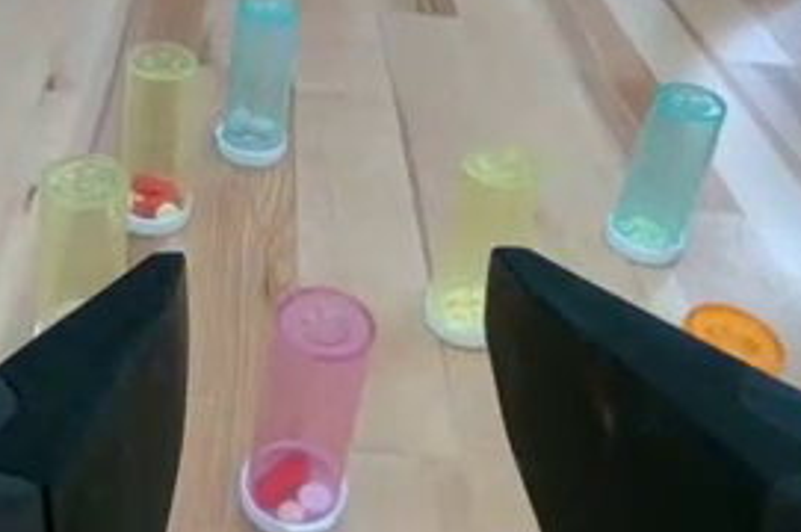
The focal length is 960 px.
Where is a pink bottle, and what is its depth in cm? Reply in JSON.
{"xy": [317, 356], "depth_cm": 20.2}
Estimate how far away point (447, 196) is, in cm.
36.0
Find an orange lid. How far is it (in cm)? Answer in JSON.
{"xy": [737, 326], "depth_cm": 22.2}
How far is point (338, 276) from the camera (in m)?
0.32
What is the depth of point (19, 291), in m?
0.29
